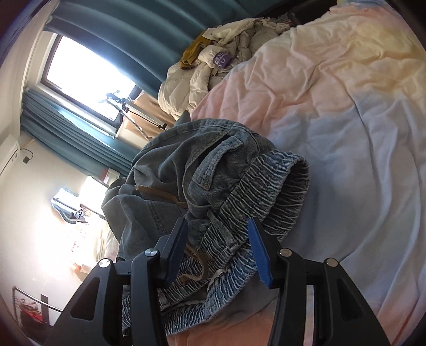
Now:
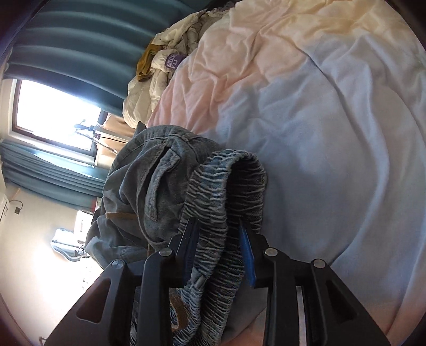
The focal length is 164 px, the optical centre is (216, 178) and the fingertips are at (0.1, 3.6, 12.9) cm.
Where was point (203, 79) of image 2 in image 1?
[260, 91]
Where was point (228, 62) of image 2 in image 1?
[287, 85]
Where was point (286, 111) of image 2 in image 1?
[329, 145]
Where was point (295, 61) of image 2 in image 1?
[344, 105]
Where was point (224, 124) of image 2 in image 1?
[276, 139]
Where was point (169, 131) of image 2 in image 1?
[233, 123]
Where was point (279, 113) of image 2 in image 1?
[323, 145]
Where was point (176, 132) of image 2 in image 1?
[240, 125]
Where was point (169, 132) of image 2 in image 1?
[233, 124]
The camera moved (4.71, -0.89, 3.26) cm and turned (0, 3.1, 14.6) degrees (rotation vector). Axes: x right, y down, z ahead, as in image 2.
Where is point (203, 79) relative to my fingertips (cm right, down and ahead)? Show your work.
Match in image 1: (260, 91)
Lens distortion: too large to triangulate
Estimated depth ~ 24.4 cm
Right of the camera ~ -2.2 cm
Down from the camera ~ -17.2 cm
From the fingertips = (right, down, depth) - fingertips = (-2.2, -17.2, 24.4) - (0.1, 3.6, 12.9) = (-2.3, -20.8, 11.5) cm
Between the fingers? no
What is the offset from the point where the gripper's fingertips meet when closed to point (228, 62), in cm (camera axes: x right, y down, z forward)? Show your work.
Match in image 1: (287, 85)
Lens distortion: too large to triangulate
Estimated depth ~ 20.9 cm
Right of the camera ~ 1.9 cm
Down from the camera ~ -18.2 cm
From the fingertips = (right, down, depth) - fingertips = (1.9, -18.2, 20.9) - (0.1, 3.6, 12.9) = (1.8, -21.8, 8.0) cm
Between the fingers? no
